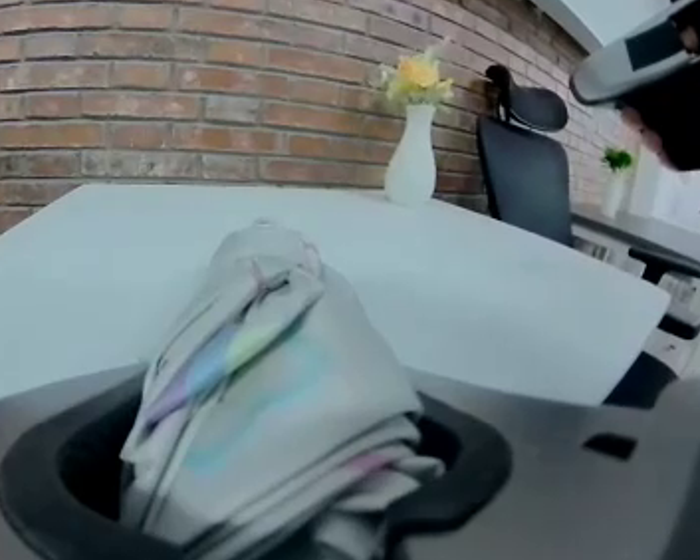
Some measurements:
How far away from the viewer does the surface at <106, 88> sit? 354 millimetres.
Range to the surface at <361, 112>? 644 millimetres.
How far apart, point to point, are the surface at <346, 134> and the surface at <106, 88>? 528 millimetres.
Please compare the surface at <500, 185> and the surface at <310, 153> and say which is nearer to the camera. The surface at <310, 153>.
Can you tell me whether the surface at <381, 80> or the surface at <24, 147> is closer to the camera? The surface at <24, 147>.
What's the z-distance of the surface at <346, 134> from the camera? 648 millimetres.
